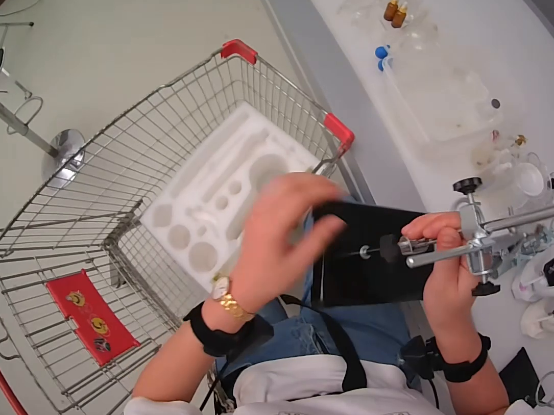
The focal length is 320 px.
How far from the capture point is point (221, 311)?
31.8cm

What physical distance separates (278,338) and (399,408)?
10.14 inches

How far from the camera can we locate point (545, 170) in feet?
1.73

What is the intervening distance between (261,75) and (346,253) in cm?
54.9

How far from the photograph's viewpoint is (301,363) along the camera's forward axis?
1.221 feet

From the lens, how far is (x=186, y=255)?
2.676 ft

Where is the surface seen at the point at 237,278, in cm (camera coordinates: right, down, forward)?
(-4.1, 7.2, 31.5)

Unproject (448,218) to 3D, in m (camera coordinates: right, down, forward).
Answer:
(0.141, 0.010, 0.233)

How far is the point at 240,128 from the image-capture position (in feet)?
2.77

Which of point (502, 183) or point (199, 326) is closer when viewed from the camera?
point (199, 326)

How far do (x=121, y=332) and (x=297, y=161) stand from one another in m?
0.68

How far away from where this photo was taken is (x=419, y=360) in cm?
31.9

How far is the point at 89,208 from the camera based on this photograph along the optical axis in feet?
2.63

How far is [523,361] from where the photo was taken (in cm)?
54.5

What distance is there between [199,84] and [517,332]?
3.417 feet

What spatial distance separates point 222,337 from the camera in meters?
0.32

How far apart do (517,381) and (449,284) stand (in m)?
0.68

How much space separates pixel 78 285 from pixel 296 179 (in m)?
0.77

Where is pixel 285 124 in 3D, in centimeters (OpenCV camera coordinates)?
(2.1, -23.2, 86.3)
